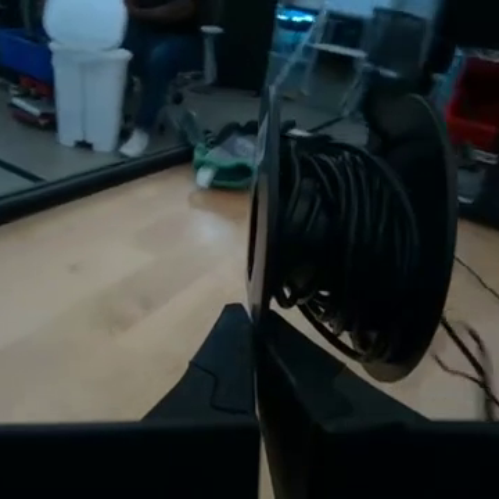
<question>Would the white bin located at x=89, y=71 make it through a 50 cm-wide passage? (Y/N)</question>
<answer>Y</answer>
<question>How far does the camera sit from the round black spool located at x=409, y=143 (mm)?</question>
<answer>The depth is 116 mm.</answer>
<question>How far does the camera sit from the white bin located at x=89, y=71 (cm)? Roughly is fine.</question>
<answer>Depth: 255 cm.</answer>
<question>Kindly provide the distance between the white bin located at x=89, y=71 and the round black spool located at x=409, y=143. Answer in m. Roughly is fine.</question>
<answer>It's about 2.75 m.</answer>
